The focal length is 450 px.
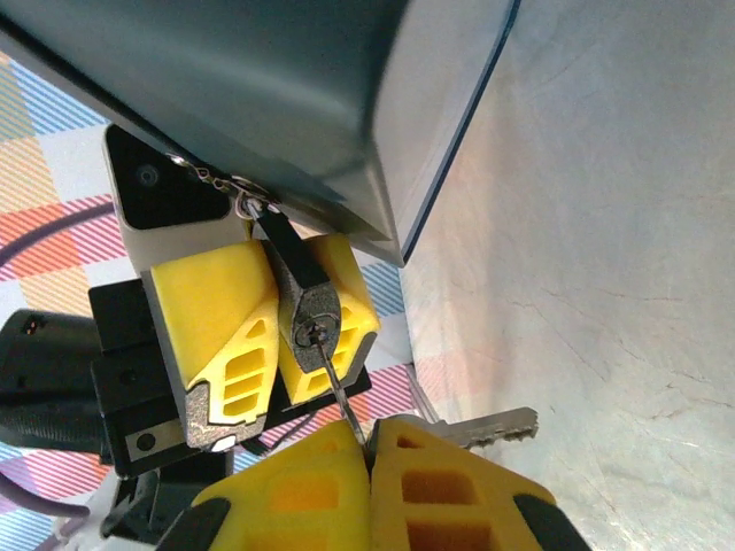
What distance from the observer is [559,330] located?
22.5cm

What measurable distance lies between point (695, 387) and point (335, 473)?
13.7 centimetres

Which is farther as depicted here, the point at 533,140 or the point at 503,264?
the point at 503,264

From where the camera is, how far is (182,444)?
0.16 meters

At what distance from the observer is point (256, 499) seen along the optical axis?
0.06m

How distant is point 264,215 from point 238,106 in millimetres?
52

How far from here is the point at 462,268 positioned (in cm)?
35.1

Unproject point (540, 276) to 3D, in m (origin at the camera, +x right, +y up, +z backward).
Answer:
(0.092, 0.001, -0.232)

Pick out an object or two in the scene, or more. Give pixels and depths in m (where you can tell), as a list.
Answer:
- padlock (302, 301): 0.098 m
- pale table (597, 287): 0.186 m
- blue tin (287, 92)
- key (340, 390)

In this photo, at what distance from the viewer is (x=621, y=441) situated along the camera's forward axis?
0.630 feet

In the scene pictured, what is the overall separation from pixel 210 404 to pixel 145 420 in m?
0.06

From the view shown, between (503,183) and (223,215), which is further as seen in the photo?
(503,183)

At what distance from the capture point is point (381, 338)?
72.0cm

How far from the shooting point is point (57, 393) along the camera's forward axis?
0.21m

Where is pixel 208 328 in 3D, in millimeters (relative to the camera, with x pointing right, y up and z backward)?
(-36, -12, -107)

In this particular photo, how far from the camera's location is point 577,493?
24.2 cm

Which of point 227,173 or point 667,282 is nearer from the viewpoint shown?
point 227,173
